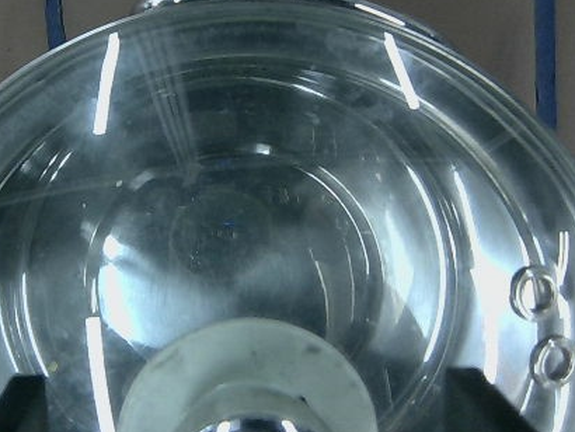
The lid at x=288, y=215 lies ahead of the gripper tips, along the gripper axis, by 12 cm.
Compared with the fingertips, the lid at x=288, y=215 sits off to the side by 3 cm to the right.
